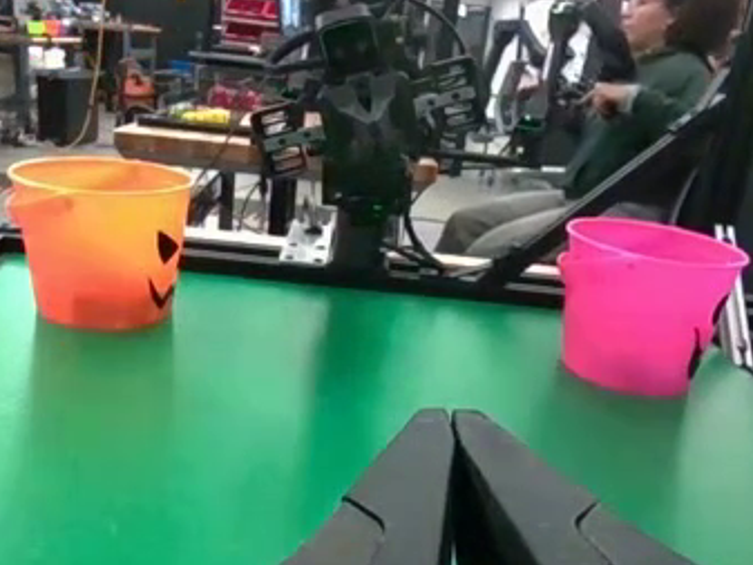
Prompt: How wide is the orange bucket, for grasping purposes?
1) 5.9 centimeters
2) 8.2 centimeters
3) 11.6 centimeters
4) 16.3 centimeters
Response: 3

Prompt: What is the distance between the camera and the orange bucket?
1) 52.9 centimeters
2) 94.9 centimeters
3) 29.5 centimeters
Response: 1

